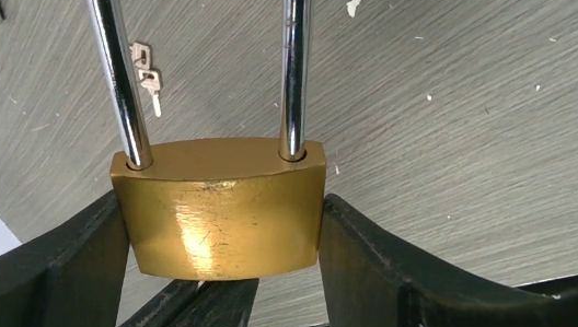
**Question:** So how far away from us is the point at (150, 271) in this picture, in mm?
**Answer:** Approximately 144mm.

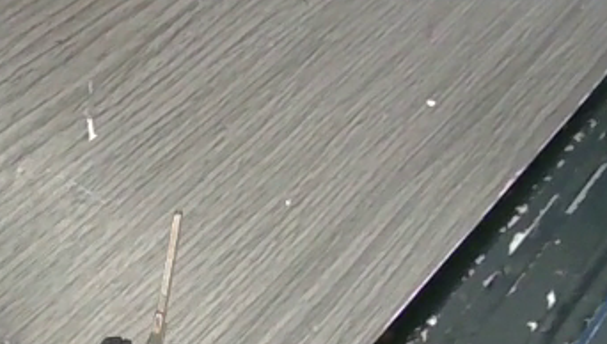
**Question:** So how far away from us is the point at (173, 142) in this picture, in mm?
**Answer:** Approximately 236mm.

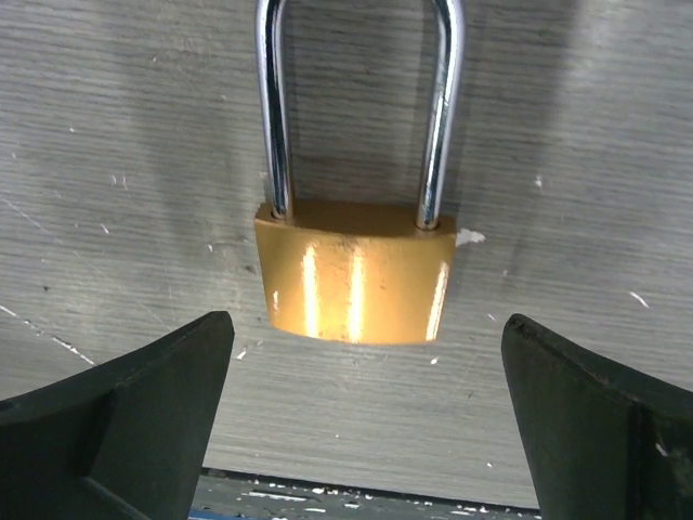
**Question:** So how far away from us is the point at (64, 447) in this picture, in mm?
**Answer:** Approximately 72mm.

